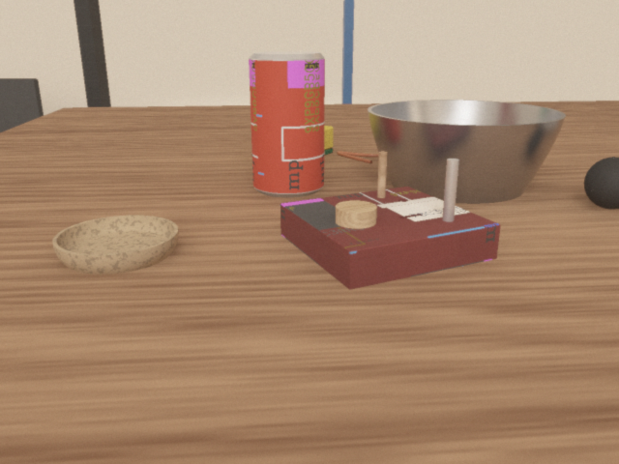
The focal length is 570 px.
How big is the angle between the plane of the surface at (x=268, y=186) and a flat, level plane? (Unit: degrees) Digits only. 90
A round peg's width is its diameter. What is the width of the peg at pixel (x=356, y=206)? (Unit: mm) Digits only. 26
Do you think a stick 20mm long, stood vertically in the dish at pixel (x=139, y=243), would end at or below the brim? no
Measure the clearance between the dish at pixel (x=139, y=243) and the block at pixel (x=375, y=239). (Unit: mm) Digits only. 73
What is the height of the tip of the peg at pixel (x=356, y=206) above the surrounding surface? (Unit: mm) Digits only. 10
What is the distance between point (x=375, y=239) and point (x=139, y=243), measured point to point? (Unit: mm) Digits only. 164
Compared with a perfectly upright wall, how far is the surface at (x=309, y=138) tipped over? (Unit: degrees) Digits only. 0
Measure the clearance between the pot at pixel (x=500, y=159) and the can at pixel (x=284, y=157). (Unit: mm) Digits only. 41
